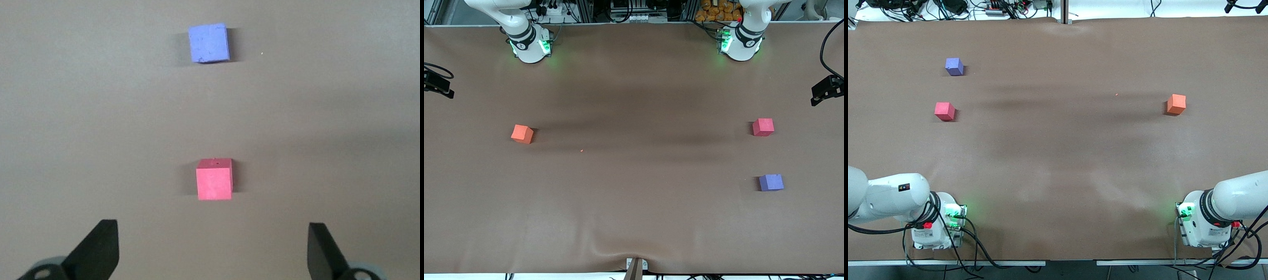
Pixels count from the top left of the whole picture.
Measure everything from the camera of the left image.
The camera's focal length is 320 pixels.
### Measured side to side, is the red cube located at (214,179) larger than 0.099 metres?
No

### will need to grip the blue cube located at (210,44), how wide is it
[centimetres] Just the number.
6.4

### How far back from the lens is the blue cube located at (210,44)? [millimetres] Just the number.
535

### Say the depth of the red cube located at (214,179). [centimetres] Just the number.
57.3

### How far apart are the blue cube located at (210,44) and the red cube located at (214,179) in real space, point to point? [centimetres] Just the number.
23.4

